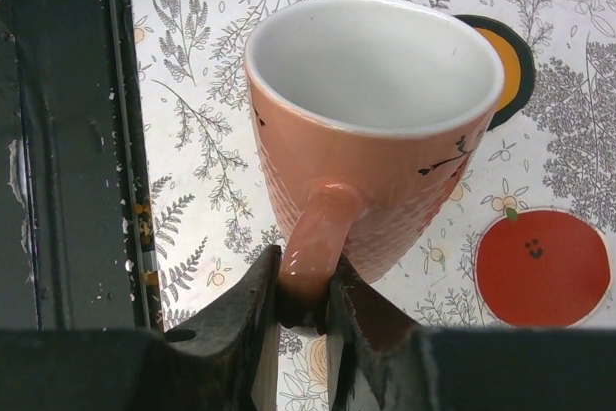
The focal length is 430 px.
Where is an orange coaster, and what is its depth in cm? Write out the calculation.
Location: (543, 261)
Edge pixels: (476, 267), (609, 267)
Size in pixels = 609 − 476 = 133 px
True size ≈ 8.6 cm
Distance = focal length × true size ÷ size in pixels = 430 × 8.6 ÷ 133 = 27.8 cm
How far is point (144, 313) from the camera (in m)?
0.275
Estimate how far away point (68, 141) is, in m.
0.285
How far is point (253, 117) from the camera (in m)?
0.138
